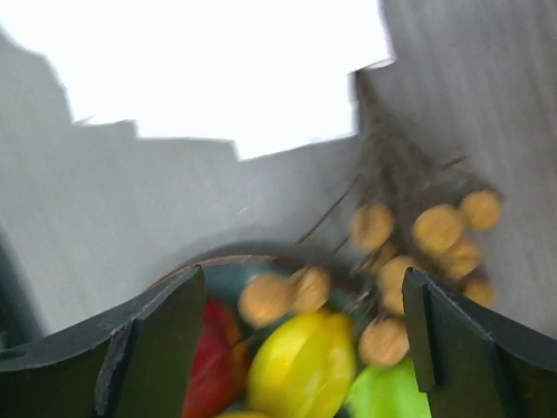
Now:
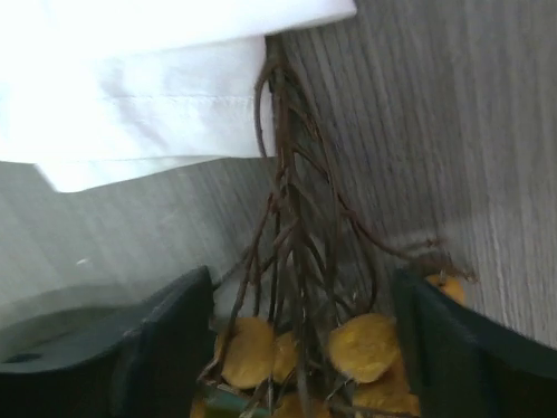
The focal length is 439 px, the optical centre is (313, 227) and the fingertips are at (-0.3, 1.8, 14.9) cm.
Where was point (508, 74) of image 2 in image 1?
[480, 89]
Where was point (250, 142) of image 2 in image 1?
[348, 127]
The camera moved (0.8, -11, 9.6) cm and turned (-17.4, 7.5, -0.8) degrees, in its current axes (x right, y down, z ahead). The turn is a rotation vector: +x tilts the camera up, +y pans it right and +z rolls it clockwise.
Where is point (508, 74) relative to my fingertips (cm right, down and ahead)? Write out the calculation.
Same point in image 1: (480, 89)
Lens distortion: small
Without the rotation = (480, 89) rotated by (17.4, -7.5, 0.8) degrees = (440, -66)
Disparity in y = -66 - 74 = -140 px
Pixels from centre = -66 - 227 = -293 px
Depth = (focal length * move down - pixels from centre * move ahead) / disparity = (439 * (-11) - (-293) * 9.6) / (-140) = (-4829 - (-2812.8)) / (-140) = -2016.2 / (-140) = 14.4 cm
Right of the camera = (x - centre x) * depth / focal length = (508 - 313) * 14.4 / 439 = 6.4 cm
Down from the camera = (y - centre y) * depth / focal length = (74 - 227) * 14.4 / 439 = -5.0 cm
Offset = (right, down, depth) - fingertips = (6.4, -5.0, 14.4) - (-0.3, 1.8, 14.9) = (6.7, -6.8, -0.5) cm
Between the fingers? no
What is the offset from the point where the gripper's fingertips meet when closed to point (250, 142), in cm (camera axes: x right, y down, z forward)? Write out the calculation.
Same point in image 1: (348, 127)
Lens distortion: small
Without the rotation = (348, 127) rotated by (17.4, -7.5, 0.8) degrees = (293, -28)
Disparity in y = -28 - 142 = -170 px
Pixels from centre = -28 - 227 = -255 px
Depth = (focal length * move down - pixels from centre * move ahead) / disparity = (439 * (-11) - (-255) * 9.6) / (-170) = (-4829 - (-2448)) / (-170) = -2381 / (-170) = 14.0 cm
Right of the camera = (x - centre x) * depth / focal length = (250 - 313) * 14.0 / 439 = -2.0 cm
Down from the camera = (y - centre y) * depth / focal length = (142 - 227) * 14.0 / 439 = -2.7 cm
Offset = (right, down, depth) - fingertips = (-2.0, -2.7, 14.0) - (-0.3, 1.8, 14.9) = (-1.7, -4.5, -0.9) cm
Between the fingers? no
